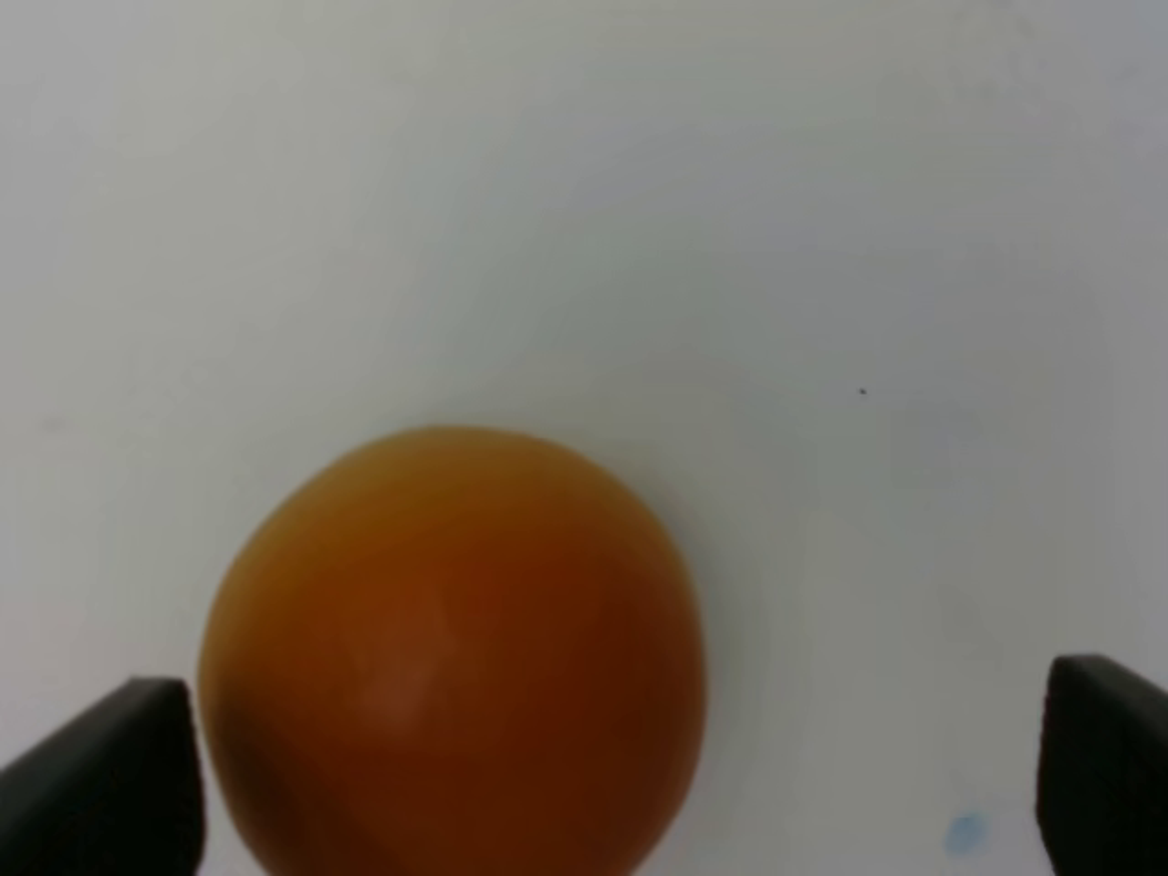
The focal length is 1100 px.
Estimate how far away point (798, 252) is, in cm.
16.5
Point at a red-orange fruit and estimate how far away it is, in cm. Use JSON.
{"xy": [453, 646], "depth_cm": 11.8}
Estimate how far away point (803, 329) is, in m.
0.168
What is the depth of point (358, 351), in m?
0.163
